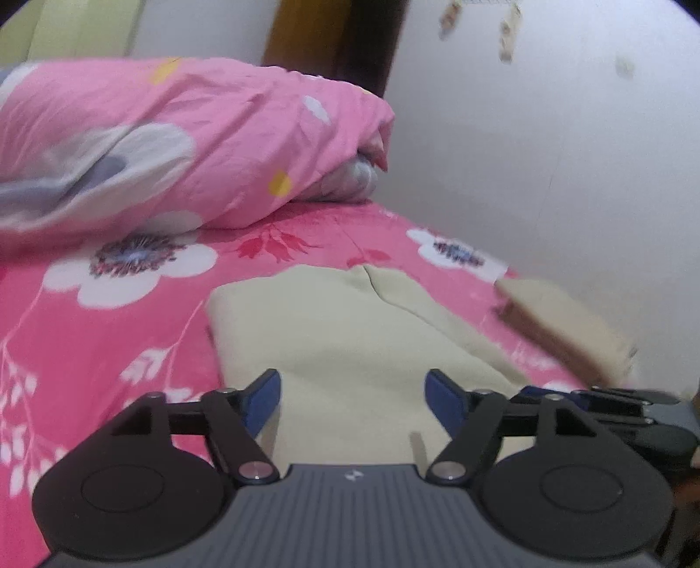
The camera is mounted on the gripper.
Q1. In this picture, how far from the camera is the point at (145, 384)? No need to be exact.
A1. about 20 cm

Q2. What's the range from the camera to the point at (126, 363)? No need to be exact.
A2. about 21 cm

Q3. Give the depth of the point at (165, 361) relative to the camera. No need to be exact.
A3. about 23 cm

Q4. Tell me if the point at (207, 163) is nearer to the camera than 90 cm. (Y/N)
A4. Y

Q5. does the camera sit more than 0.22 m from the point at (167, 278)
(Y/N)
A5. Y

